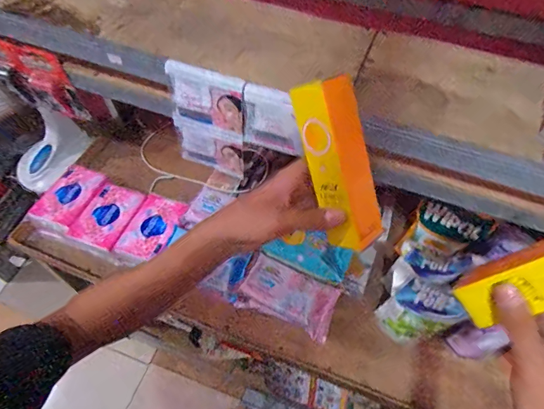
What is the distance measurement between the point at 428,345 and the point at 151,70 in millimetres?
722

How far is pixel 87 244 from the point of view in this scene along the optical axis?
2.478 feet

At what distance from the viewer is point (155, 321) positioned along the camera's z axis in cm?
125.5

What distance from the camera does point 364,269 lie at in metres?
0.821

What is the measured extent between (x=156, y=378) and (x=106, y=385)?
19.2 cm

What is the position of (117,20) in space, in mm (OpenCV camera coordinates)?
(-285, -340, 649)

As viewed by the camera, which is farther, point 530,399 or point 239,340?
point 239,340

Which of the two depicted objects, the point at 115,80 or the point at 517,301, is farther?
the point at 115,80

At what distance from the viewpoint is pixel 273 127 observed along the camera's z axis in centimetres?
45.7

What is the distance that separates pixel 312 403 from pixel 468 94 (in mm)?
949

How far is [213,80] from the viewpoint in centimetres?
44.5

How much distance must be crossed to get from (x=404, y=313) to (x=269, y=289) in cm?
25.9

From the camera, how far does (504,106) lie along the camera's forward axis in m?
0.543

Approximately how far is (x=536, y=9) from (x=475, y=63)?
0.218 meters

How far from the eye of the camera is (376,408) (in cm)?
104.1

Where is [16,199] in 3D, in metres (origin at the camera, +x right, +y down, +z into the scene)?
(-1.053, -0.020, 1.450)

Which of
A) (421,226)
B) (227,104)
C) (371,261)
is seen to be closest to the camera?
(227,104)

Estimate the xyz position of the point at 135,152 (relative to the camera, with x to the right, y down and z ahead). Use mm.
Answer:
(-410, -155, 1056)

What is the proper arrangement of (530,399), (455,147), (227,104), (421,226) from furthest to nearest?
(421,226), (227,104), (455,147), (530,399)

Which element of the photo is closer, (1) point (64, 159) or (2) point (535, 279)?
(2) point (535, 279)

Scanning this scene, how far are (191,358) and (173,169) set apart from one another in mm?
811

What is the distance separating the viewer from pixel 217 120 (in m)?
0.484

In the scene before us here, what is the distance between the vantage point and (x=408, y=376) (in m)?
0.739
